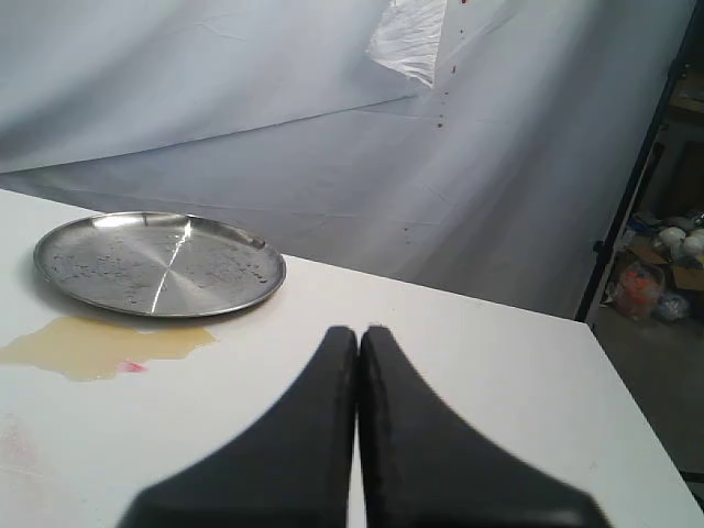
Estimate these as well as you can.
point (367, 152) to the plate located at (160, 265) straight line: 73.0 centimetres
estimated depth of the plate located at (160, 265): 62.5 centimetres
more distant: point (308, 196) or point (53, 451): point (308, 196)
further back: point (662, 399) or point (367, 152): point (662, 399)
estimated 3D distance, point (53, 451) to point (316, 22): 102.5 centimetres
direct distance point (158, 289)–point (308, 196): 74.3 centimetres
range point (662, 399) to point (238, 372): 235.4 centimetres
